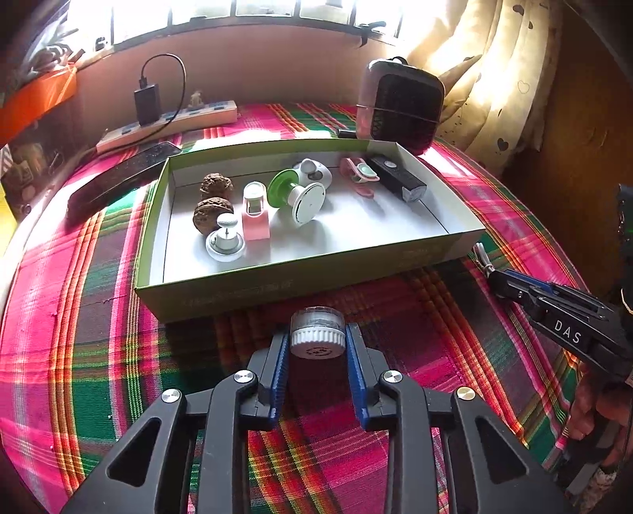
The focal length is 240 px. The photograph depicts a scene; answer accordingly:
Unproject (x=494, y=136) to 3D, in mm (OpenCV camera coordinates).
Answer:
(642, -476, 606)

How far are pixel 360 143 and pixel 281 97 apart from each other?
1.201 ft

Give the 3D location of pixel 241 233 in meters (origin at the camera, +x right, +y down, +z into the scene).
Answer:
(-0.054, -0.026, 0.170)

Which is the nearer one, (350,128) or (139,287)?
(139,287)

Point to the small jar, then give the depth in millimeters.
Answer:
(317, 332), 104 millimeters

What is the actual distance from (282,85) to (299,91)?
4.3 centimetres

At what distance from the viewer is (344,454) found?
9.2cm

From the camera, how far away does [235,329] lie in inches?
4.98

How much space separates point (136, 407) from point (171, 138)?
36.3 cm

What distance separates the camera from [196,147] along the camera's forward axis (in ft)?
0.851

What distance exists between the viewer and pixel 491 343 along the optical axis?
0.452ft

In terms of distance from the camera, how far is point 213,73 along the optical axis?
0.356m

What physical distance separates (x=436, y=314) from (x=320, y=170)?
0.481 feet

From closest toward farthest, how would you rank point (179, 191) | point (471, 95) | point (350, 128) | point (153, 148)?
1. point (179, 191)
2. point (153, 148)
3. point (350, 128)
4. point (471, 95)

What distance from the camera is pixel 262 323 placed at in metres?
0.131

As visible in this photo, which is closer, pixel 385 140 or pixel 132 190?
pixel 132 190

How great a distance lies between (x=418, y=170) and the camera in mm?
220

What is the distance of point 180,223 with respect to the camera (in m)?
0.168
